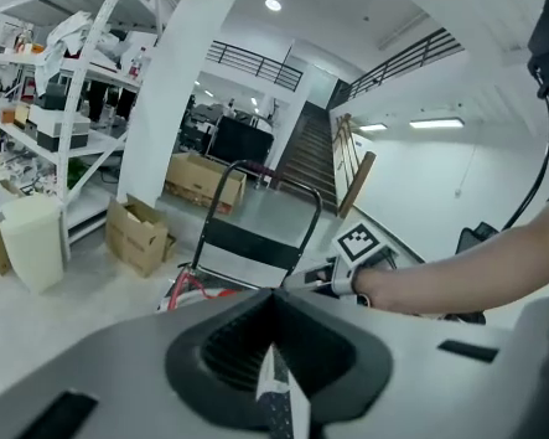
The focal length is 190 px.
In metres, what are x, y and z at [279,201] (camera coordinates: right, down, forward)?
(0.070, -0.252, 2.619)

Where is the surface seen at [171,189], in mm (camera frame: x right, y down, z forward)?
(-853, -237, 1421)

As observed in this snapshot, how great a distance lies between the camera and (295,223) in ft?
6.942

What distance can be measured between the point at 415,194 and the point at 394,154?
4.783ft

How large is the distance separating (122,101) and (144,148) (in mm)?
4775

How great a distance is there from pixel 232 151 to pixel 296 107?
4.650 ft

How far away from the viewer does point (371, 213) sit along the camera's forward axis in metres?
4.451

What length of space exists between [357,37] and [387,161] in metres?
4.997

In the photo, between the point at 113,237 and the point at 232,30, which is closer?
the point at 113,237

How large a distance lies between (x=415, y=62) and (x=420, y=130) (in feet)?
5.179

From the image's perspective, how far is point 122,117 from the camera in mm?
3712

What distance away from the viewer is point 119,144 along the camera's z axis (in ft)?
2.960

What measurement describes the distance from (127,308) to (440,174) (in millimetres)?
4392

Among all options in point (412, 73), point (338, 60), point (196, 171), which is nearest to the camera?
point (196, 171)

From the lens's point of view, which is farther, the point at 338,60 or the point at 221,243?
the point at 338,60

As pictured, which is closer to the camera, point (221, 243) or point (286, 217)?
point (221, 243)

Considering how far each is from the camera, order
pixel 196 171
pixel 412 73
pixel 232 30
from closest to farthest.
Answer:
pixel 196 171 < pixel 412 73 < pixel 232 30

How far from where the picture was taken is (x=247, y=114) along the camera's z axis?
2.837 metres

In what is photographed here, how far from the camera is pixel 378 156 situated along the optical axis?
15.489ft

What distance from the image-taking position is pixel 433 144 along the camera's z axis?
292.4 cm

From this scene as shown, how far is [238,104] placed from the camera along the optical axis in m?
6.675

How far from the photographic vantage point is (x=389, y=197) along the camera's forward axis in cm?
393.8

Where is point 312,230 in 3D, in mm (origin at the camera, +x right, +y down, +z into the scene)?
(195, 55, 945)
